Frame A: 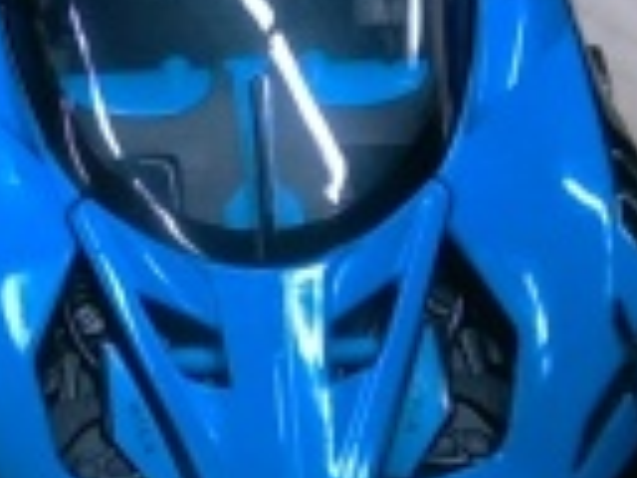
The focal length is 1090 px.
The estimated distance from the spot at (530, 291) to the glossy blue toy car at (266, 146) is 0.9 inches.
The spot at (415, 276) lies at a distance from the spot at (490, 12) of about 1.0 inches.
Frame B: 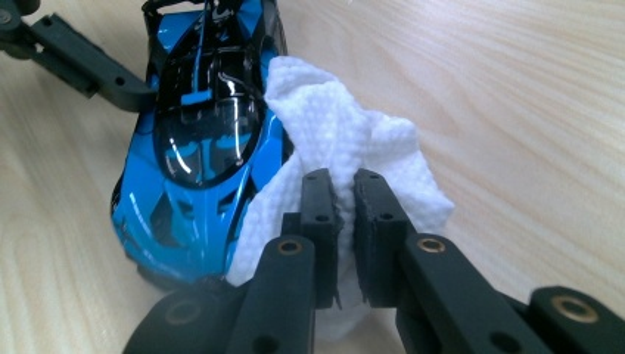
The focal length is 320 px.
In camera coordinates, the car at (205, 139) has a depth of 4.6 inches.
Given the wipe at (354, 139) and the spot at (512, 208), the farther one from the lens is the spot at (512, 208).
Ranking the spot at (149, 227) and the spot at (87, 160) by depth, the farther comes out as the spot at (87, 160).
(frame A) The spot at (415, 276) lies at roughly 3.1 inches from the camera.
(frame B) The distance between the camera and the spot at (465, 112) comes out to 5.5 inches.
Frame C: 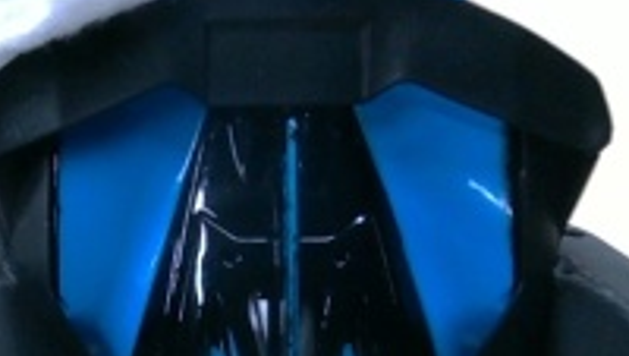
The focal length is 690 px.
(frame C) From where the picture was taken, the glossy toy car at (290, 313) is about 2.9 inches away.
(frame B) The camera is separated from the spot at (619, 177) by 4.5 inches.
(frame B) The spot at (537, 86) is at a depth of 5.5 inches.
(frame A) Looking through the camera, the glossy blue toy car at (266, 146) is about 3.2 inches away.
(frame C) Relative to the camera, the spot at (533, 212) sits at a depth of 3.1 inches.
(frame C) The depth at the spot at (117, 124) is 2.8 inches.
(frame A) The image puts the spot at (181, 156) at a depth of 3.2 inches.
